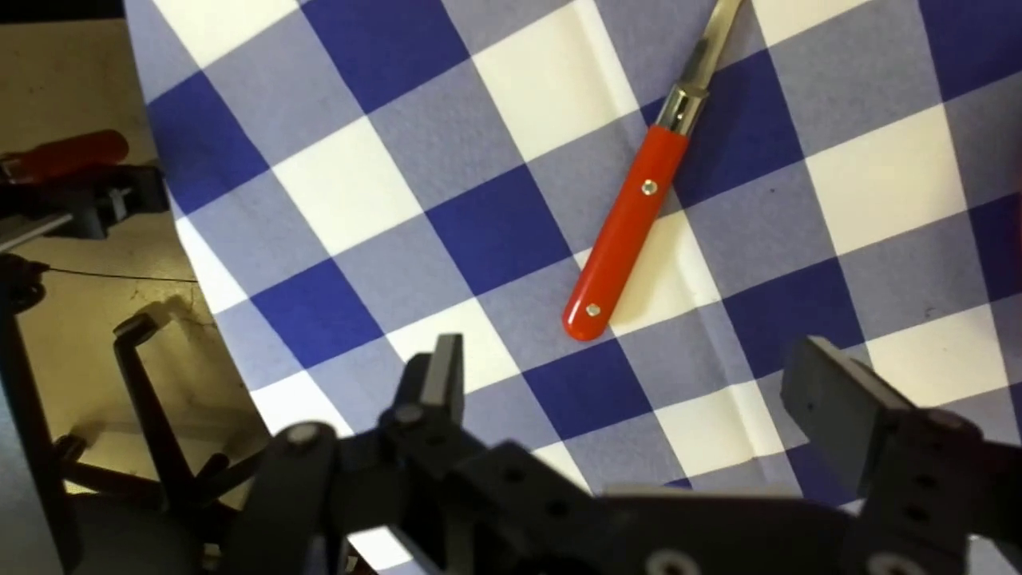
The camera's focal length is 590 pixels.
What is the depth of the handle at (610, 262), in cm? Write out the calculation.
Real size ≈ 8.6 cm
Opposite edges: (575, 338), (671, 132)
Apparent size = √((671 − 575)² + (338 − 132)²) = 227 px
Distance from the camera = focal length × real size ÷ apparent size = 590 × 8.6 ÷ 227 = 22.4 cm
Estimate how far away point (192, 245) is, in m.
0.245
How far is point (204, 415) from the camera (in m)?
1.380
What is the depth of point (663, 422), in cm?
26.3
